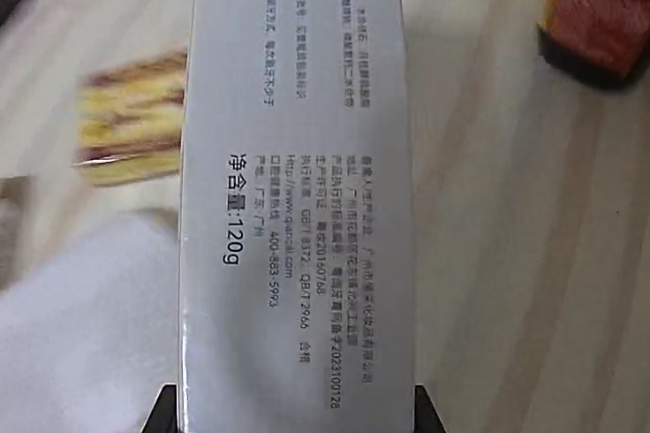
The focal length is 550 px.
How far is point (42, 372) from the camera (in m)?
0.179
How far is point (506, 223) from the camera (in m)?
0.185
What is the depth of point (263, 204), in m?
0.106
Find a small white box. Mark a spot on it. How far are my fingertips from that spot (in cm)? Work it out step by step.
Where the fingertips would meet: at (297, 409), depth ≈ 12.9 cm
Small white box: at (298, 216), depth ≈ 10.5 cm
Forward = object depth − fingertip depth = 10.5 − 12.9 = -2.4 cm
Right of the fingertips ≈ 0.0 cm
Down from the fingertips ≈ -4.5 cm
Total distance = √(forward² + right² + down²) = √((-2.4)² + 0.0² + (-4.5)²) = 5.1 cm
